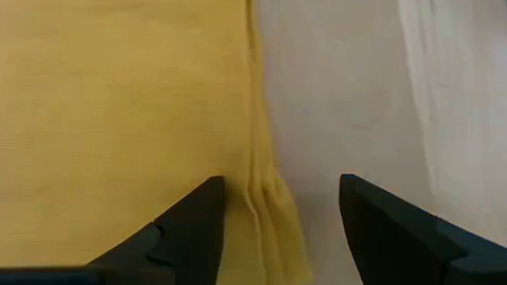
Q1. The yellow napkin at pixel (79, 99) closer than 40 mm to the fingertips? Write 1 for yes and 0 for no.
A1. 0

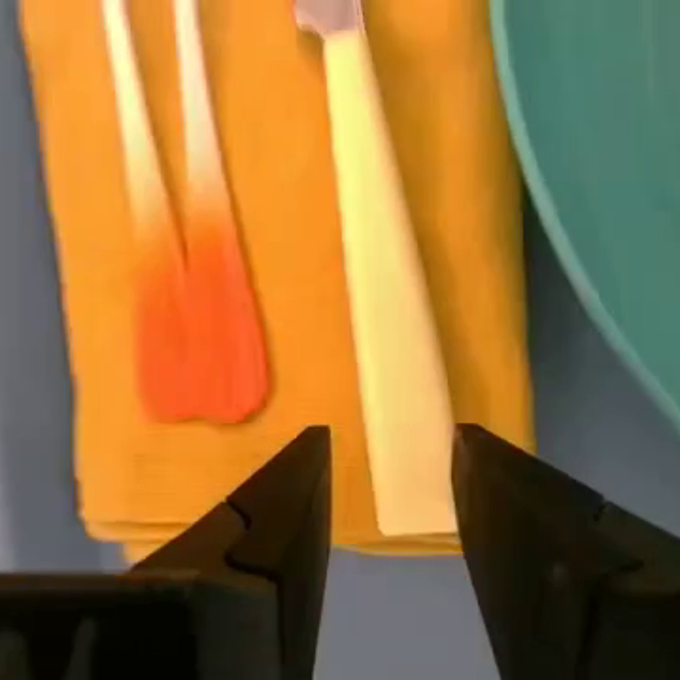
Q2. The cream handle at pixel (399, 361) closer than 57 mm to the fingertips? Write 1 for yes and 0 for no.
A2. 1

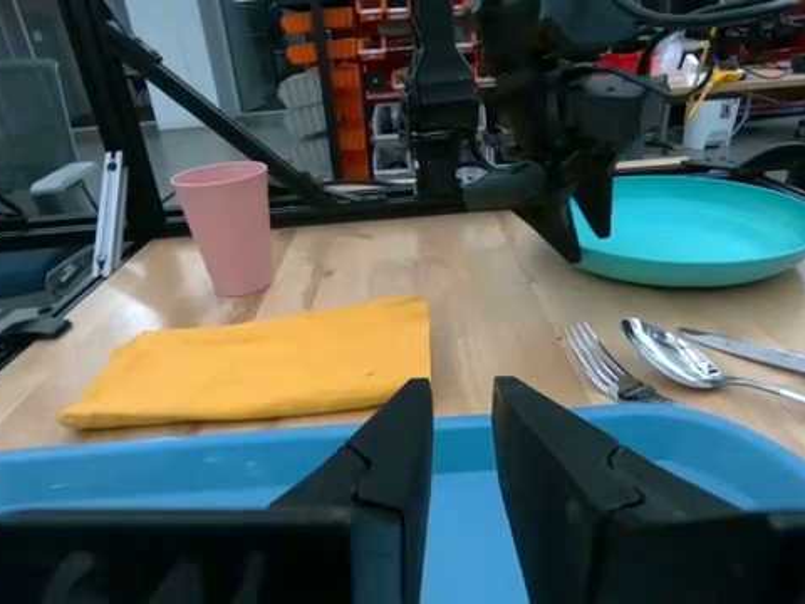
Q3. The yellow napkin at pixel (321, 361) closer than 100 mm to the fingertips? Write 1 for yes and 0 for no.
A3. 0

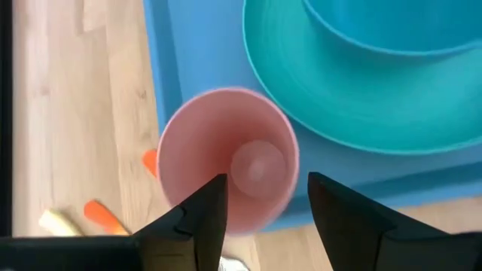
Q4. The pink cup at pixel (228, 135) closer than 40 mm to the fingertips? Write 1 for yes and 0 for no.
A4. 0

